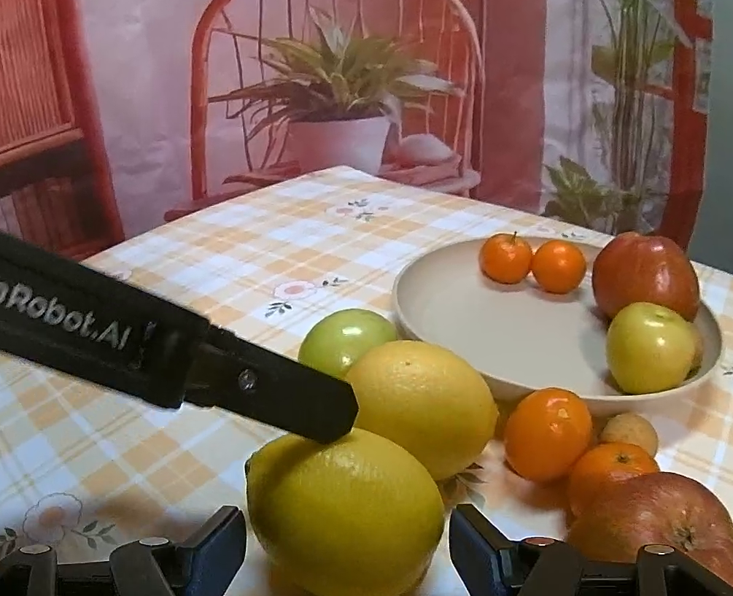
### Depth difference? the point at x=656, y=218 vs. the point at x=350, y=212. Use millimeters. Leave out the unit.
392

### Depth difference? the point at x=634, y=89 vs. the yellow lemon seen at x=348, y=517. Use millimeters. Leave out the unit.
688

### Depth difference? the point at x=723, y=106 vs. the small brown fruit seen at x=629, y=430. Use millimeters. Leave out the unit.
975

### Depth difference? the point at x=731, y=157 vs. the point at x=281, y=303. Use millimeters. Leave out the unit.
862

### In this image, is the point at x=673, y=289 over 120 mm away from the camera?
Yes.

